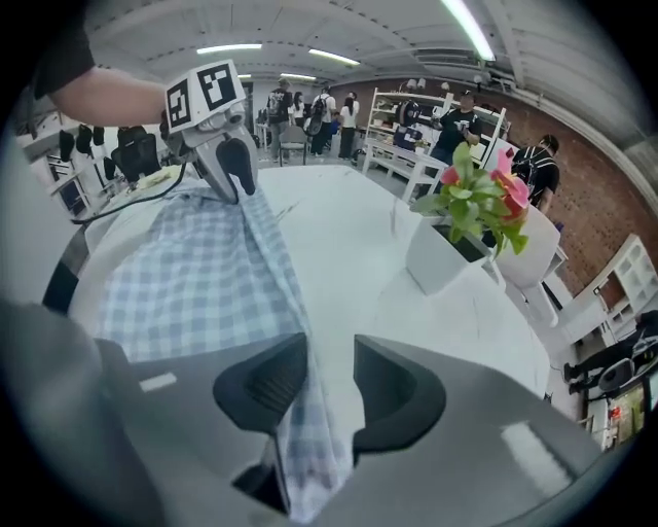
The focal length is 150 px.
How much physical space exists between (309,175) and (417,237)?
1.074 feet

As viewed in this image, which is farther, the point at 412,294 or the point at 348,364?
the point at 412,294

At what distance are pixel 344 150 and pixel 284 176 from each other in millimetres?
4351

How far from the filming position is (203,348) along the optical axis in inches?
3.40

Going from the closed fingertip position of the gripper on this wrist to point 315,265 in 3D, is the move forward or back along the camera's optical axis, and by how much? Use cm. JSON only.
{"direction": "forward", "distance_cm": 6.4}

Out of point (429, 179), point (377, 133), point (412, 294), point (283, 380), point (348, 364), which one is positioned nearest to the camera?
point (283, 380)

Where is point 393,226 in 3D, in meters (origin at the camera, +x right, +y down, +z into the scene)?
(0.102, -0.052, 0.249)

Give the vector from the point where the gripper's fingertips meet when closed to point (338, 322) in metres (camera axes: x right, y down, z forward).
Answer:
(0.012, 0.003, 0.022)

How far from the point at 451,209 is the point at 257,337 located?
0.180 metres

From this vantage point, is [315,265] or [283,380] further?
[315,265]

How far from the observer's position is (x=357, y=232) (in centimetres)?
22.4

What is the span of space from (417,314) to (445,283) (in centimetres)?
4.2

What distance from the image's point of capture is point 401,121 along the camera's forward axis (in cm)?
112.8

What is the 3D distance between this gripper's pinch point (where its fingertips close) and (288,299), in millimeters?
45

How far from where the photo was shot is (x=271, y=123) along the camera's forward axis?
2.226 m

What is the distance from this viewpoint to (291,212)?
238mm

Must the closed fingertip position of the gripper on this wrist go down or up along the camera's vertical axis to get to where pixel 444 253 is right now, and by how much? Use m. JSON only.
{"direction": "up", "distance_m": 0.057}

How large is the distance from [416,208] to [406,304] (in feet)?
0.316

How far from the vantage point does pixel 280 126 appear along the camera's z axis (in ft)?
7.487

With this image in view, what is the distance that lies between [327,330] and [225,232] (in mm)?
174

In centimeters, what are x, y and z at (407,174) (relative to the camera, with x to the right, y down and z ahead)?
(76.8, -85.8, 138.8)

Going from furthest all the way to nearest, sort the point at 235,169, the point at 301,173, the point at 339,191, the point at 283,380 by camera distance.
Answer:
the point at 301,173
the point at 339,191
the point at 235,169
the point at 283,380

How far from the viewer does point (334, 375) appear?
0.098 m

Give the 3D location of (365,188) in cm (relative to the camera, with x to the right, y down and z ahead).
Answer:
(7.9, -16.6, 35.0)

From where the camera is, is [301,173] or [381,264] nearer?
[381,264]

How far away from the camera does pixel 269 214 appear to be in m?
0.225

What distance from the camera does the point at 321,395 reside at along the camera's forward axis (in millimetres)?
85
